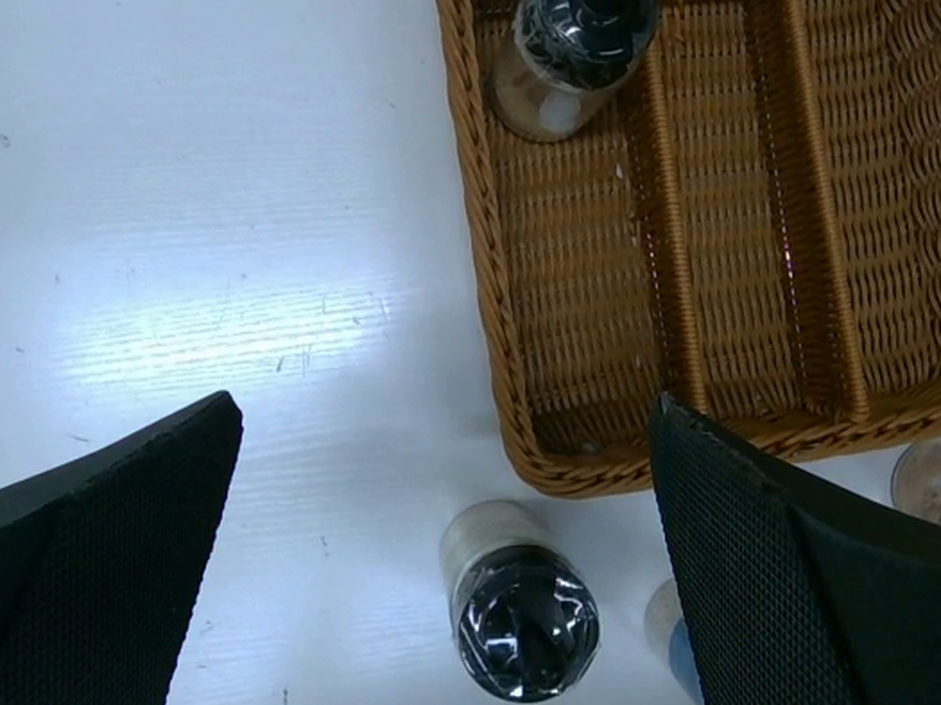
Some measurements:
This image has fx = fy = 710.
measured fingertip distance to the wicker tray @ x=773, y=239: 334 millimeters
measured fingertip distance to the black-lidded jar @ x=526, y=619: 182 millimeters
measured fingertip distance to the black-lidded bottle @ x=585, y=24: 209 millimeters
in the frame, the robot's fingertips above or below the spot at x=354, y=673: above
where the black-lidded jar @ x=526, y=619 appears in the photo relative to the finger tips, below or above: below
